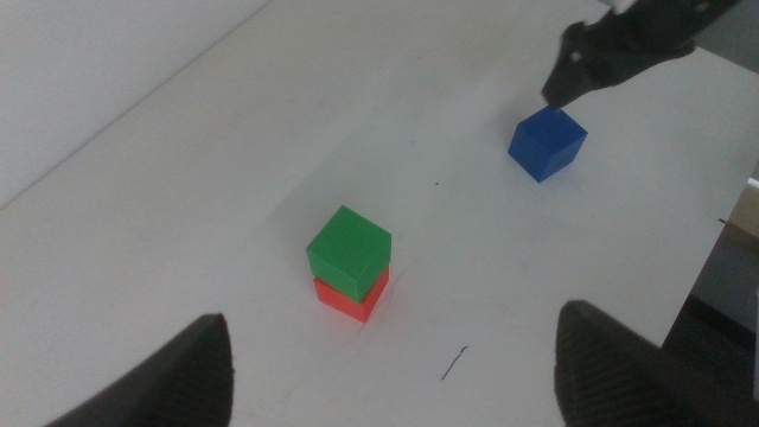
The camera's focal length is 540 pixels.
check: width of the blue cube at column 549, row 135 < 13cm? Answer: yep
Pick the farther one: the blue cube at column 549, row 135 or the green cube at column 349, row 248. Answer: blue cube
